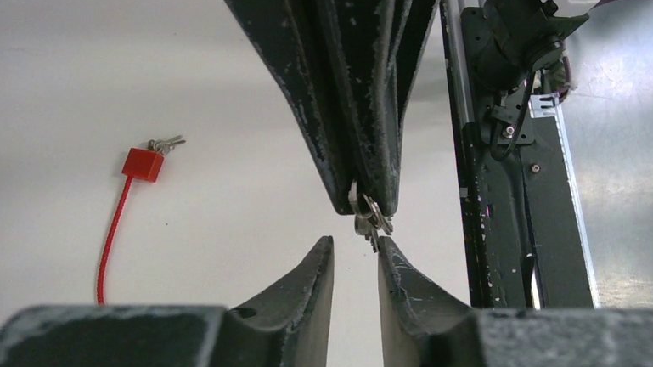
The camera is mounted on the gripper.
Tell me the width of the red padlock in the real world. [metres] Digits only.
0.037

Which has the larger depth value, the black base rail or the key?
black base rail

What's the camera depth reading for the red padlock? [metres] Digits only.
0.399

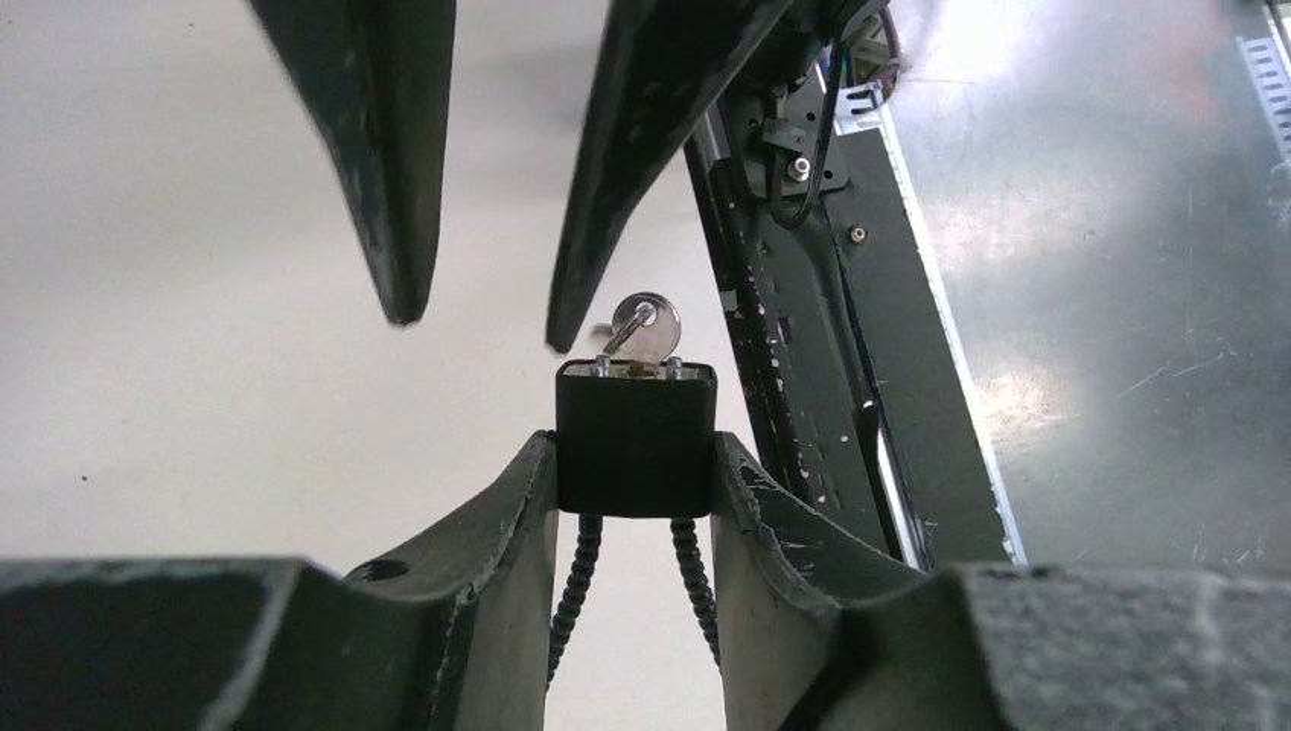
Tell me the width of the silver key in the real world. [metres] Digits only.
0.014

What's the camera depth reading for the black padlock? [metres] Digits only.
0.133

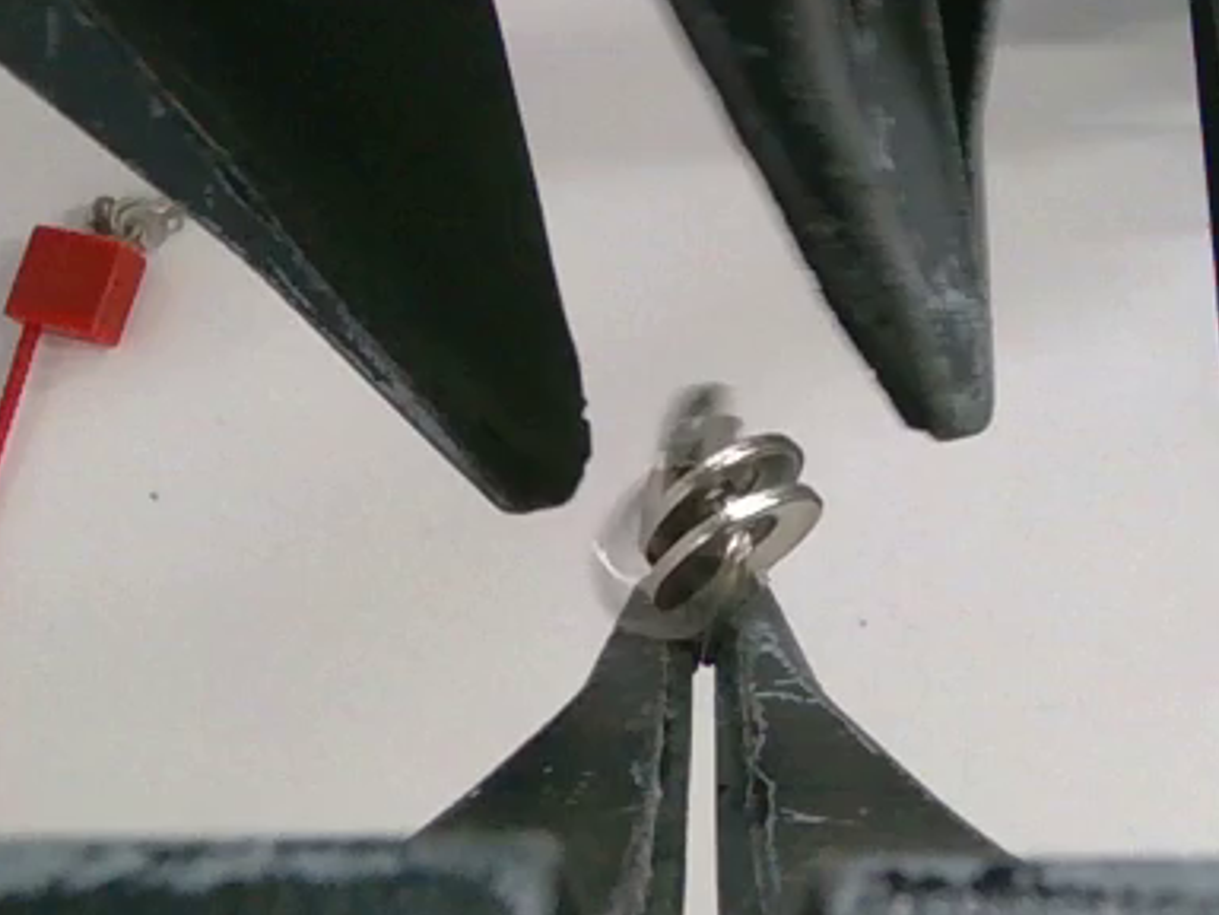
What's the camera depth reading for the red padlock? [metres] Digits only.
0.423

